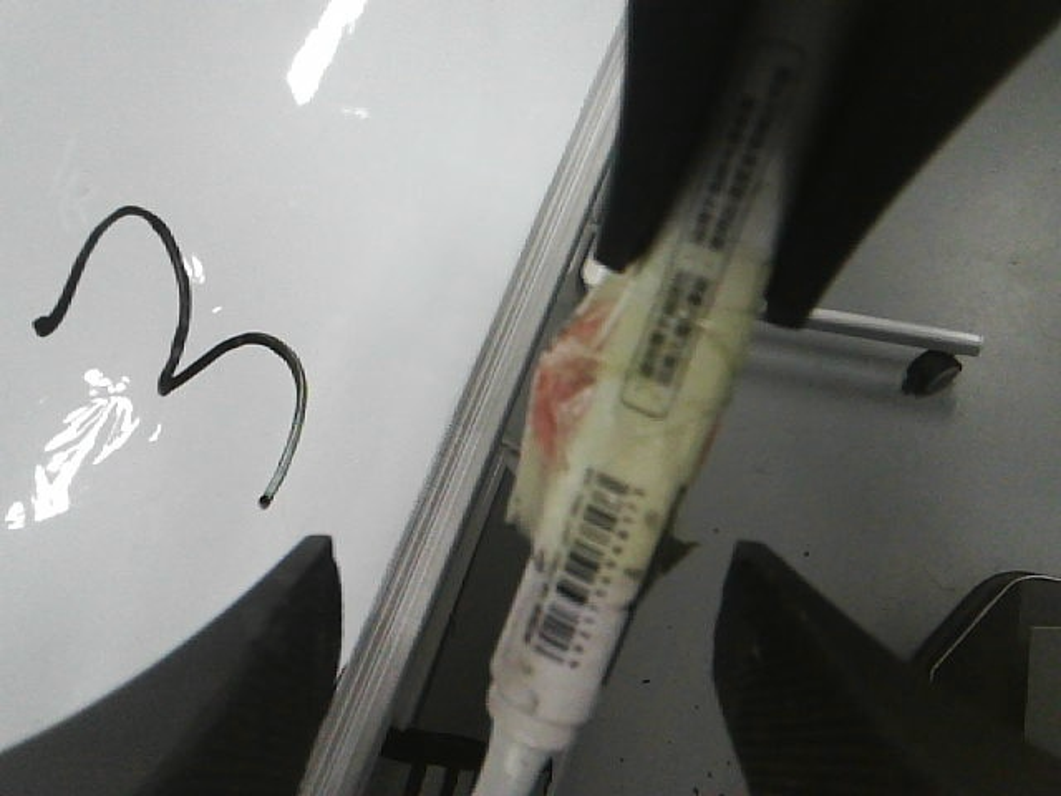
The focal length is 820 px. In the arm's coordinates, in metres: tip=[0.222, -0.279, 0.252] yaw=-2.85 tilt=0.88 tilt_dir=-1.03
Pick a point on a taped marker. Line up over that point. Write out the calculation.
Taped marker: pixel (637, 400)
Where the gripper would land: (528, 597)
Offset right in the image ≈ 0.020 m
Offset up in the image ≈ 0.016 m
Image right, in the arm's axes = (cos(yaw), sin(yaw)) = (cos(-2.85), sin(-2.85)) = (-0.958, -0.287)
Image up, in the arm's axes = (-sin(yaw), cos(yaw)) = (0.287, -0.958)
Move = offset right · image right + offset up · image up = 0.020 · (-0.958, -0.287) + 0.016 · (0.287, -0.958) = (-0.015, -0.021) m
Goal = tip + move = (0.222, -0.279) + (-0.015, -0.021) = (0.207, -0.300) m
Distance to move = √((-0.015)² + (-0.021)²) = 0.026 m
Lined up to begin with (within 0.02 m)? 0.026 ≥ 0.02, so no
